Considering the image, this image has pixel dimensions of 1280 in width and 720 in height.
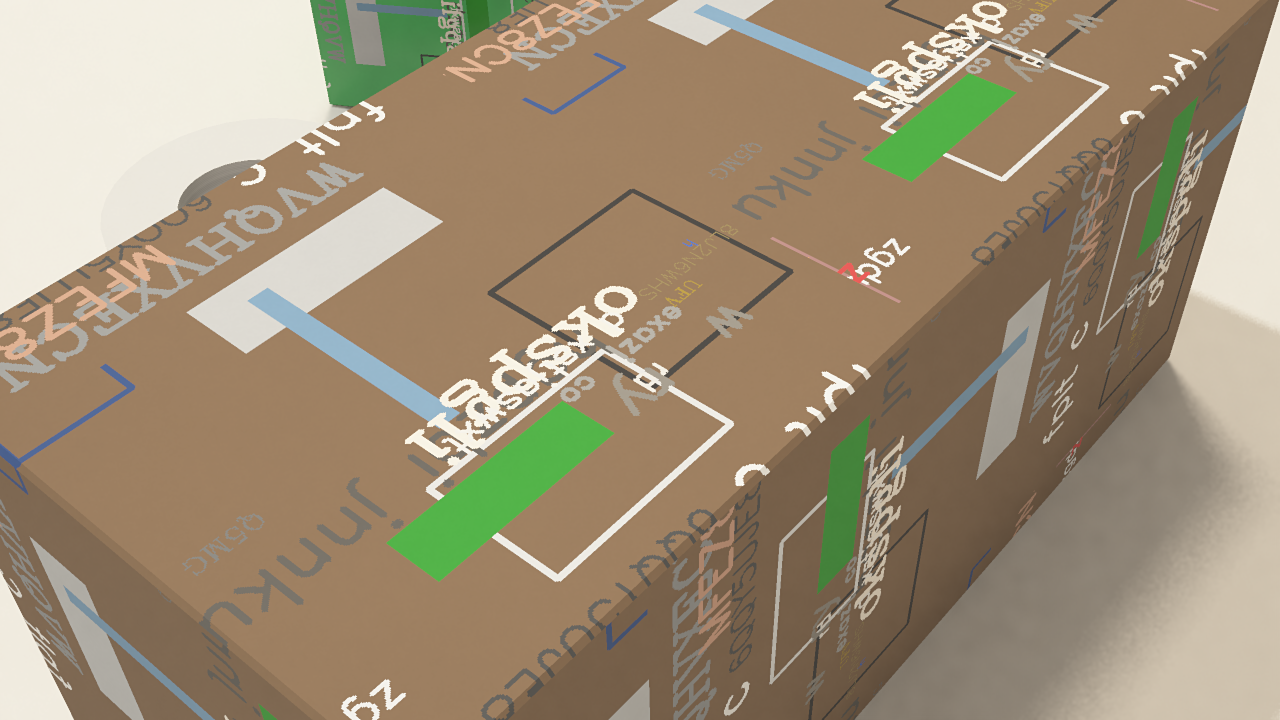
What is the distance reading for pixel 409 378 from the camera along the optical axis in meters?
0.21

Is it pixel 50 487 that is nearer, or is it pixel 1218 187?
pixel 50 487

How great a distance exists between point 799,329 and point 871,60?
7.1 centimetres

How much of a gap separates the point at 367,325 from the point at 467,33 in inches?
8.02

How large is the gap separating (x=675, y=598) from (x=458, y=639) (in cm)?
2.9

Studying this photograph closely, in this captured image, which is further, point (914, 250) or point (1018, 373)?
point (1018, 373)

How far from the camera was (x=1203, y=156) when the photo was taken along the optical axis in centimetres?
29.1

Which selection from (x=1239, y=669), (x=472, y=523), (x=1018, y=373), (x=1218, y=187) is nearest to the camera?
(x=472, y=523)

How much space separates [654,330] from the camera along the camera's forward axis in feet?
0.70

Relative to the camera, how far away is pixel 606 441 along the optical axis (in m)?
0.20

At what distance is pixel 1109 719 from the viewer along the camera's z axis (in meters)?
0.28

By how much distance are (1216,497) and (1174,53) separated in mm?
102

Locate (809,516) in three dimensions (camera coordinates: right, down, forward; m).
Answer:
(0.024, 0.022, 0.214)

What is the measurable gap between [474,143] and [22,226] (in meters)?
0.20

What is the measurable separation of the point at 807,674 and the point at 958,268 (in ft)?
0.23

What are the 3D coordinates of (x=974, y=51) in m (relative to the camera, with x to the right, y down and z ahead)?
(0.059, -0.054, 0.265)

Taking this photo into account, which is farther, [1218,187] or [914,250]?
[1218,187]

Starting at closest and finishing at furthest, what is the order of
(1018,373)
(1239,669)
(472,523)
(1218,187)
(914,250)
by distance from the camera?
(472,523) < (914,250) < (1018,373) < (1239,669) < (1218,187)

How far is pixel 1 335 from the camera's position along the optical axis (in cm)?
21.6

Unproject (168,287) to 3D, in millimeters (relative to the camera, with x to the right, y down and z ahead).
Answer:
(-69, -11, 223)

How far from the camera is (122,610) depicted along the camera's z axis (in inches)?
7.96

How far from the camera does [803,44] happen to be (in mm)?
268

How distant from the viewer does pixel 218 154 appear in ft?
1.25
